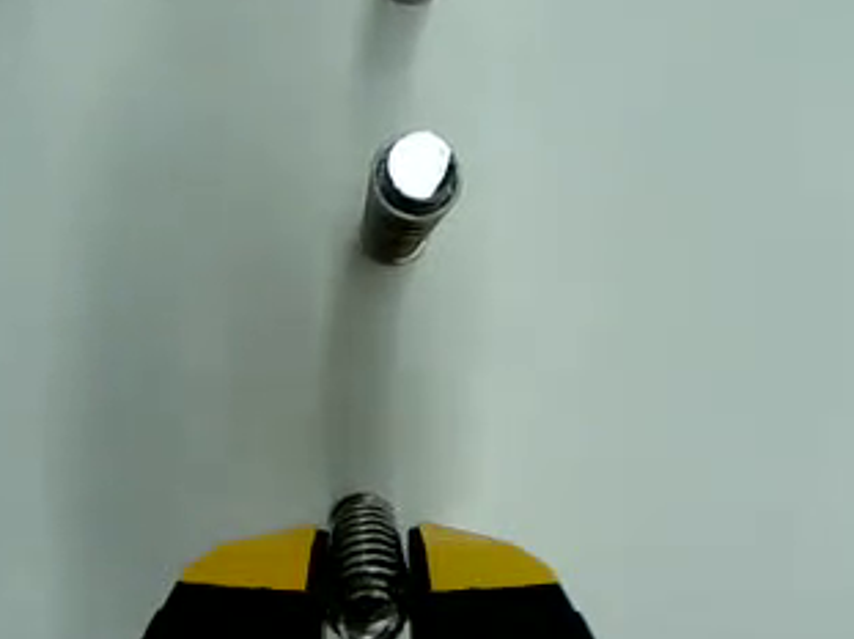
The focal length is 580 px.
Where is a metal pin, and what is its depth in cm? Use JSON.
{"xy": [410, 185], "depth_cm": 9.4}
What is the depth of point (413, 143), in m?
0.095
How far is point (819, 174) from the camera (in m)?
0.161
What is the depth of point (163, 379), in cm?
14.5
